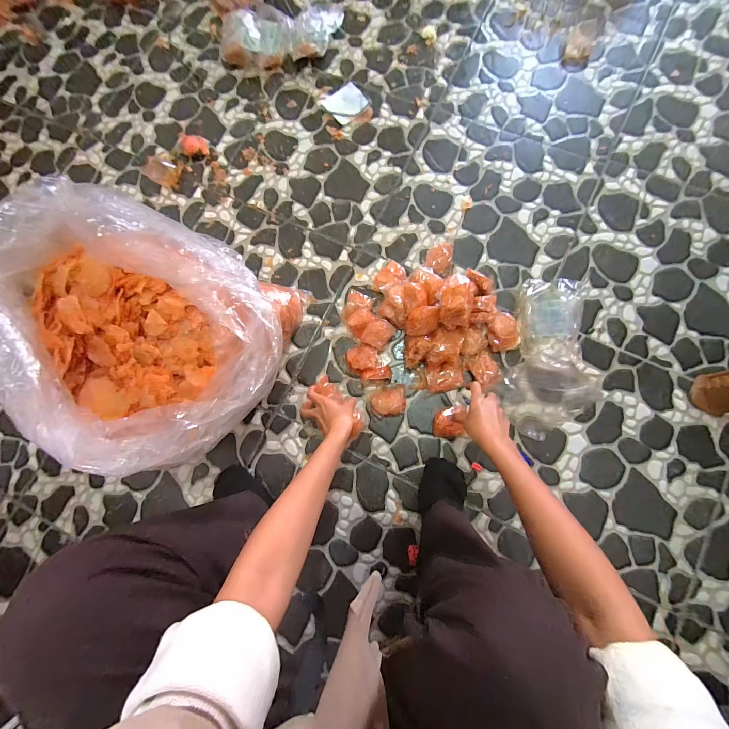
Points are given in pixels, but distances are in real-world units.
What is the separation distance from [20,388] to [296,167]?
2.157ft

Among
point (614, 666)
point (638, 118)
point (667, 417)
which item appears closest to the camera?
point (614, 666)

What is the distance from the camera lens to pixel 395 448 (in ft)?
2.05

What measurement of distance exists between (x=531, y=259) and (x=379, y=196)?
0.36 m

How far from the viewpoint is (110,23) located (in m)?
0.83

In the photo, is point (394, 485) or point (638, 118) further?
point (638, 118)

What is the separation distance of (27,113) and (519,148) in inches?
46.94

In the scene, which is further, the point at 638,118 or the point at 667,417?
the point at 638,118

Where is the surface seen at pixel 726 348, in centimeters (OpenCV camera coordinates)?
(66.7, -3.0, 58.7)

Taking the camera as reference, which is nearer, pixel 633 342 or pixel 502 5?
pixel 633 342

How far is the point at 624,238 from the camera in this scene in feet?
2.12

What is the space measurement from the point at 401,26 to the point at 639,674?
1.16 metres

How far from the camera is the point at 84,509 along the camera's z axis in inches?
25.40

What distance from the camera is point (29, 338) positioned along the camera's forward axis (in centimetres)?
37.0

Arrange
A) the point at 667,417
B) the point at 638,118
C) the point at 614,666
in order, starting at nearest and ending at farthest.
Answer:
the point at 614,666 → the point at 667,417 → the point at 638,118

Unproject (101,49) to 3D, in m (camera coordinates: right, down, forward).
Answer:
(-0.670, -0.803, 0.813)

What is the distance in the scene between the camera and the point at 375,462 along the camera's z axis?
2.044ft

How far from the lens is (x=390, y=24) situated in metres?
0.77

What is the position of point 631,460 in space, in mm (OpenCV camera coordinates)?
(484, 175, 577)

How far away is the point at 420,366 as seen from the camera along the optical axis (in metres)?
0.65

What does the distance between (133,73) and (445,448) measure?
117.4 centimetres

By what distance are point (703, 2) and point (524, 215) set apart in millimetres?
602

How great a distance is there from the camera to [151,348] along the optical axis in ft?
1.45
